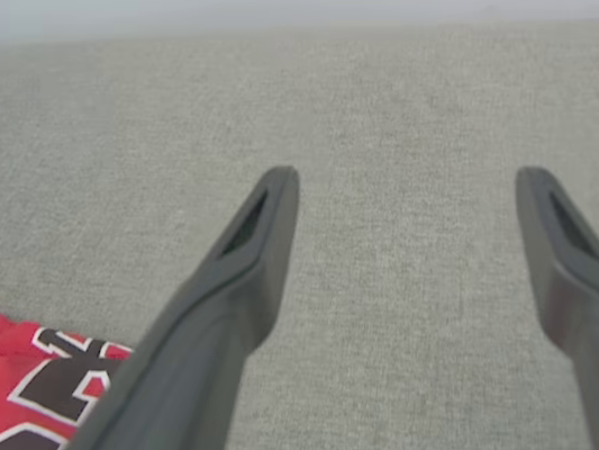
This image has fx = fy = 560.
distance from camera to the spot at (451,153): 30.2 centimetres
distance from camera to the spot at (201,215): 31.8 centimetres
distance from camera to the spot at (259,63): 41.4 centimetres
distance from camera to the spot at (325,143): 33.1 centimetres
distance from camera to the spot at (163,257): 30.6 centimetres
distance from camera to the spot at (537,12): 52.5 centimetres
